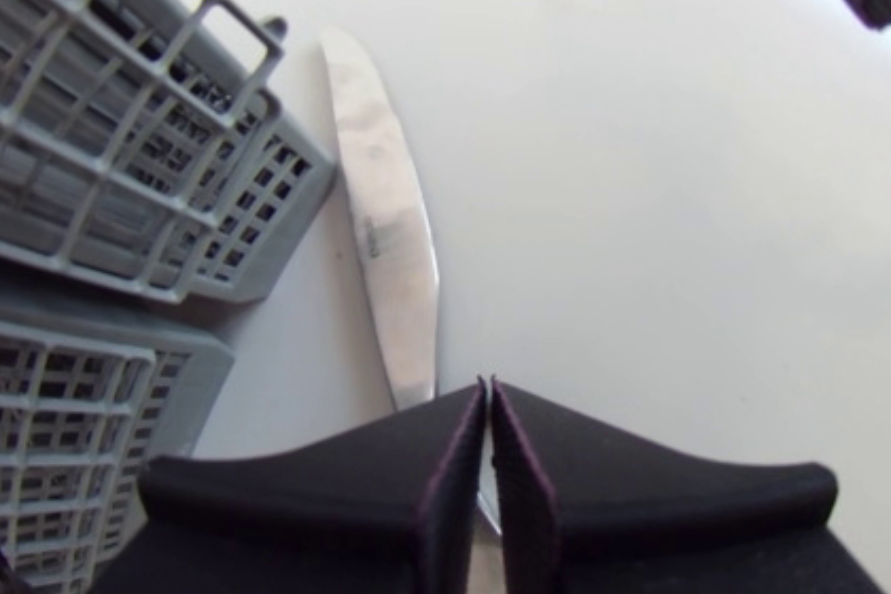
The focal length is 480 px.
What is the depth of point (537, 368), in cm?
11.5
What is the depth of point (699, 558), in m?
0.037
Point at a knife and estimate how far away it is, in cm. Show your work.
Position in the image: (376, 198)
Opposite edges: (353, 222), (426, 206)
Apparent size = sqrt((426 - 353)**2 + (222 - 206)**2) = 75 px
True size ~ 2.1 cm
Distance from the camera = focal length * true size / apparent size = 480 * 2.1 / 75 = 13.4 cm
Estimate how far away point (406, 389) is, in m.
0.118
